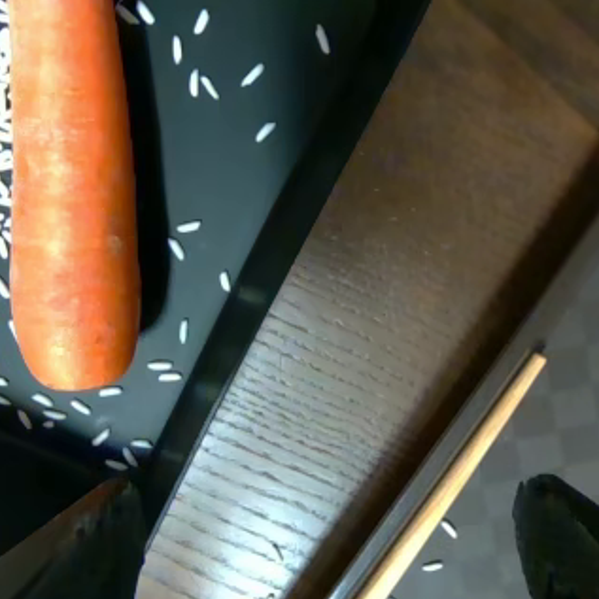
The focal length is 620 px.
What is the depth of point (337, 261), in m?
0.174
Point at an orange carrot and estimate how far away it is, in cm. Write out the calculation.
Position in the image: (72, 159)
Opposite edges: (13, 171), (132, 170)
Apparent size = sqrt((132 - 13)**2 + (171 - 170)**2) = 119 px
True size ~ 2.7 cm
Distance from the camera = focal length * true size / apparent size = 620 * 2.7 / 119 = 14.1 cm
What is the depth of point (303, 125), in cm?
16.1
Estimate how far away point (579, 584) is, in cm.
7.5
